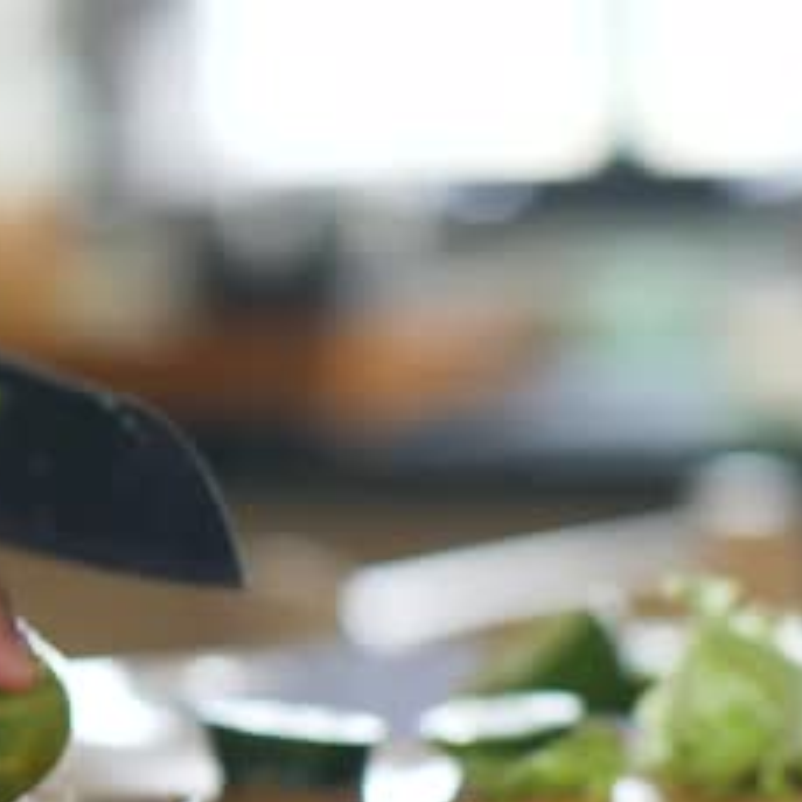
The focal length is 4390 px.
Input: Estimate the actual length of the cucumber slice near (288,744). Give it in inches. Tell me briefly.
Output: Around 1.5 inches, longest side.
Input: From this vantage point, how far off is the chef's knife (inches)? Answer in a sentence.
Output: It's 40.2 inches away.
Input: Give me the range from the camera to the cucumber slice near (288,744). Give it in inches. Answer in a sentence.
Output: The cucumber slice near (288,744) sits about 38.9 inches away.
